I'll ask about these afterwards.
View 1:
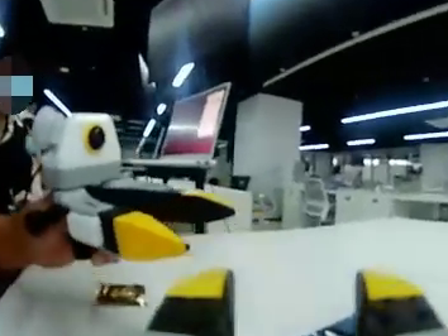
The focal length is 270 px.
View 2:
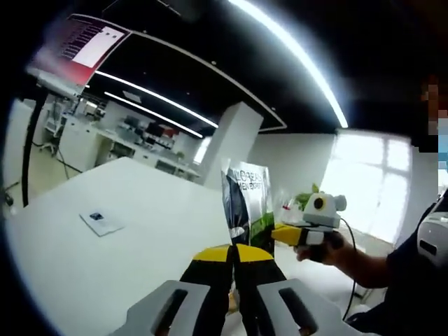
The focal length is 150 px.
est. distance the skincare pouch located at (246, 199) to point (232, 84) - 326.5cm
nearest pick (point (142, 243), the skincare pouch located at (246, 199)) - the skincare pouch located at (246, 199)
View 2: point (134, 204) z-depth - 29.4cm
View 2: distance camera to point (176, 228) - 29.5cm
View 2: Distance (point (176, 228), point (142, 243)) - 11.5cm
